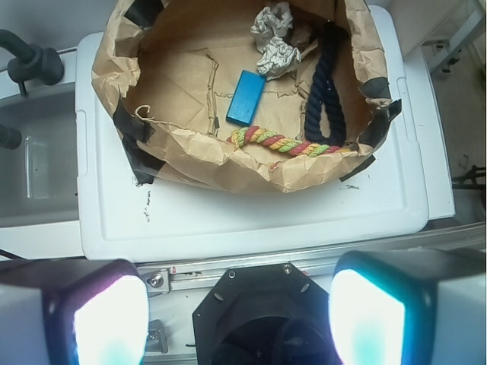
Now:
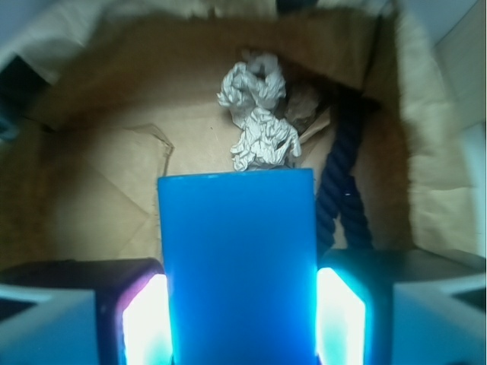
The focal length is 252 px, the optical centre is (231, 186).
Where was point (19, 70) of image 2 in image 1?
out of view
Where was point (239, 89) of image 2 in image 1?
[265, 23]
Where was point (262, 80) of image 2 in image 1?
[279, 18]
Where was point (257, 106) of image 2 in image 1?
[274, 35]
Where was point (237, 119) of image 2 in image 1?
[259, 47]
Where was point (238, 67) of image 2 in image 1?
[266, 9]
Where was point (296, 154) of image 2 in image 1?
[298, 59]
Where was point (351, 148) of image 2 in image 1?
[331, 60]
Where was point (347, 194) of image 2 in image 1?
[328, 89]
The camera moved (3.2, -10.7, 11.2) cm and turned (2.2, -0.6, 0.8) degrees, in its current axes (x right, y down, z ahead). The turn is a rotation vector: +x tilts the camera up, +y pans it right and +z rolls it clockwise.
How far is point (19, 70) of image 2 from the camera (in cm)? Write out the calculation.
Same point in image 1: out of view, so can't triangulate
Depth by eye ~ 11.2 cm
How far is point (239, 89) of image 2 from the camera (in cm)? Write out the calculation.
Same point in image 1: (265, 23)
Lens distortion: too large to triangulate
Depth by eye ~ 16.4 cm
